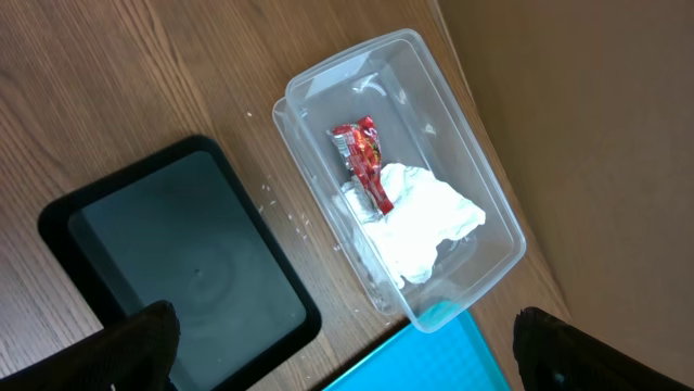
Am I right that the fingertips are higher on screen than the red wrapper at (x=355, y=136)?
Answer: no
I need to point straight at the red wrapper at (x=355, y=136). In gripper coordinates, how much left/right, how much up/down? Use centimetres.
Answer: 0.8 cm right and 6.4 cm down
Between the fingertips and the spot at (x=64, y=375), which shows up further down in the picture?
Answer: the spot at (x=64, y=375)
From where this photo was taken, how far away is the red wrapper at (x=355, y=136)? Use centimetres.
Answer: 47.1 cm
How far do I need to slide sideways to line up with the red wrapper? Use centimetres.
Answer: 0.8 cm right
